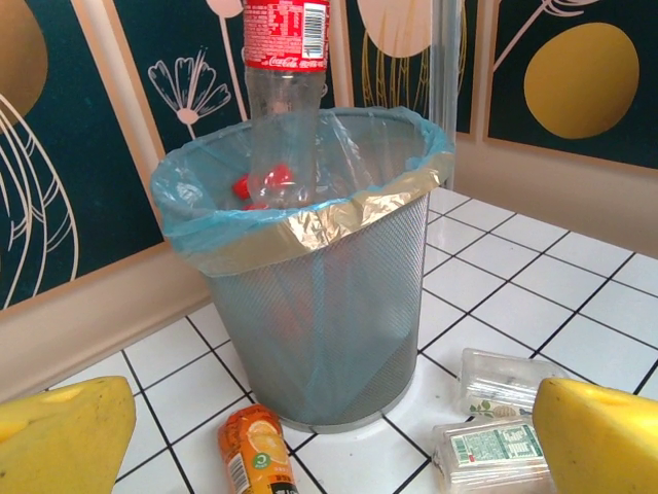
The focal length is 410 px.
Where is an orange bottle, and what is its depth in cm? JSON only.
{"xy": [252, 447], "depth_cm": 37.3}
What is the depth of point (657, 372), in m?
0.453
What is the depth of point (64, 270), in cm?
54.1
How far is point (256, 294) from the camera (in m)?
0.311
